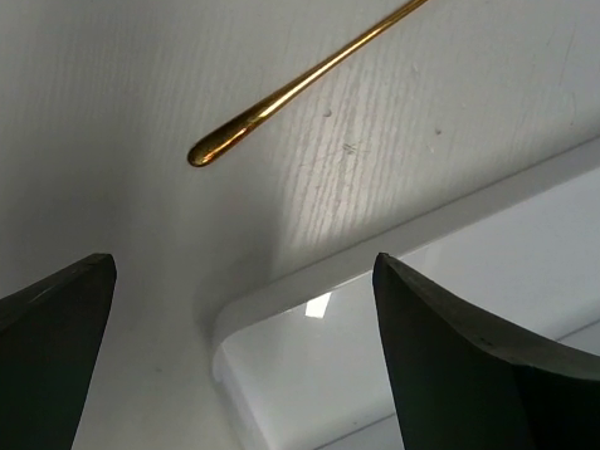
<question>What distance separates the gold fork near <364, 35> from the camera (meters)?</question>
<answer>0.234 m</answer>
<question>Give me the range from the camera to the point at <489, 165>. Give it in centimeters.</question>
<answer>25.3 cm</answer>
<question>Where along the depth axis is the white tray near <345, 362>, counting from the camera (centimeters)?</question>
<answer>25.3 cm</answer>
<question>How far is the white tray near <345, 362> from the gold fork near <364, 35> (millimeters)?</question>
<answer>161 mm</answer>
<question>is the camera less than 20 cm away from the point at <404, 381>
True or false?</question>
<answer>true</answer>
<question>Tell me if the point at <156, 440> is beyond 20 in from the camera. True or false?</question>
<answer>false</answer>
